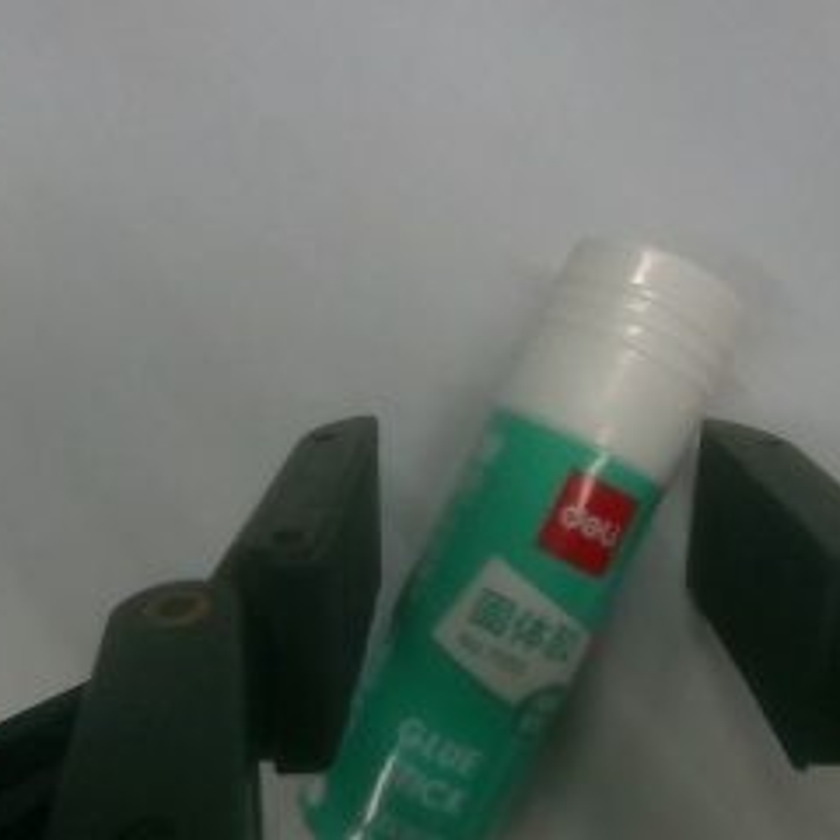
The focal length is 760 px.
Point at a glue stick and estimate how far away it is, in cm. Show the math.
Location: (607, 393)
Endpoints: (441, 519), (607, 601)
Size in pixels = sqrt((607 - 441)^2 + (601 - 519)^2) = 185 px
Actual size ≈ 2.3 cm
Depth = focal length * actual size / size in pixels = 760 * 2.3 / 185 = 9.4 cm
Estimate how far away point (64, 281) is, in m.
0.134
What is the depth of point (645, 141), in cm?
12.1
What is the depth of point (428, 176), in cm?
12.6
